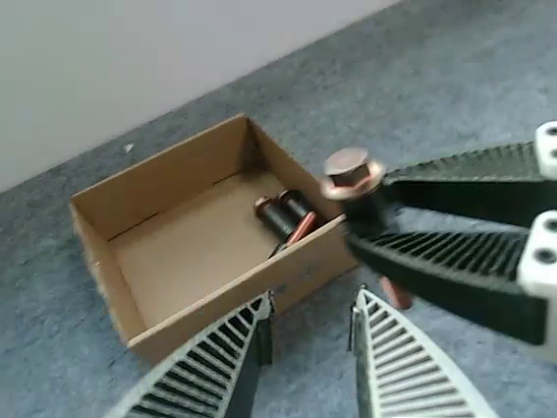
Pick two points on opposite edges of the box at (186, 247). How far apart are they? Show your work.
Physical size ≈ 15.4 cm
Endpoints: (99, 289), (318, 184)
Apparent size = sqrt((318 - 99)^2 + (289 - 184)^2) = 243 px
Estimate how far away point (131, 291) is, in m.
0.32
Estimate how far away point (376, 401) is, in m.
0.09
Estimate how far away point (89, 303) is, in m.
0.33
